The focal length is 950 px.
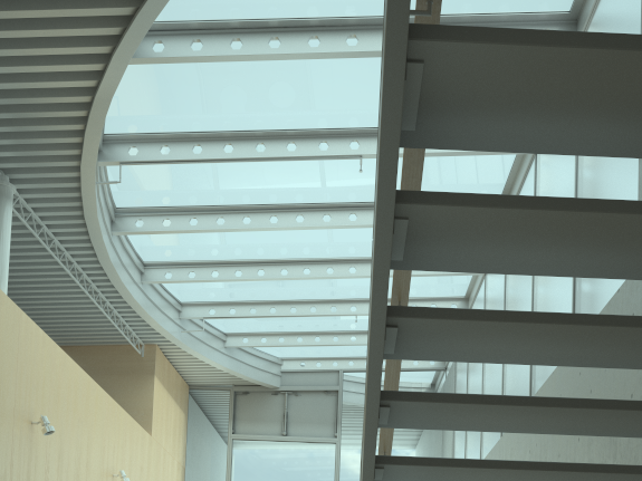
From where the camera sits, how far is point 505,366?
10.6 metres

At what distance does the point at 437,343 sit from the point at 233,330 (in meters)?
12.9

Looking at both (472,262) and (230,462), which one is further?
(230,462)

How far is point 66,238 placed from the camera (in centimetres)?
1088

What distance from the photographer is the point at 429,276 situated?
1304 centimetres

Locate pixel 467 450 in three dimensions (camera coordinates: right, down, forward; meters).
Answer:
(2.11, 2.89, 13.56)

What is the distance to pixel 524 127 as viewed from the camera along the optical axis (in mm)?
2708

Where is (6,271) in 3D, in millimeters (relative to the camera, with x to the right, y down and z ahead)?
(-2833, 298, 9087)

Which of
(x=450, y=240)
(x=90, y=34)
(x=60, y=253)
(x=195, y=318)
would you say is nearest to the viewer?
(x=450, y=240)

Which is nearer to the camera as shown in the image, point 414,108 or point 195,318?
point 414,108

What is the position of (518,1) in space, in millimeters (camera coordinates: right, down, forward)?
(1502, -1708, 8069)

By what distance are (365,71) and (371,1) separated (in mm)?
948

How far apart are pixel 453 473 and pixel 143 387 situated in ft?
36.7

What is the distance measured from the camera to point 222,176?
35.2 ft

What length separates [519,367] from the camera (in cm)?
964

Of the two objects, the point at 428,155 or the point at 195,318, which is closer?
the point at 428,155

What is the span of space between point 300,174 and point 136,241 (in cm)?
272

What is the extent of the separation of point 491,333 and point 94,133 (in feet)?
19.7

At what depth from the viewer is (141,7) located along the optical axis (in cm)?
712

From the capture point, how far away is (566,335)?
3.25 m

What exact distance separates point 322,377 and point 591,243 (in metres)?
15.0

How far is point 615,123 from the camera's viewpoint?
2660 mm

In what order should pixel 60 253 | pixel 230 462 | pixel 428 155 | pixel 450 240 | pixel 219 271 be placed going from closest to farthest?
pixel 450 240, pixel 428 155, pixel 60 253, pixel 219 271, pixel 230 462
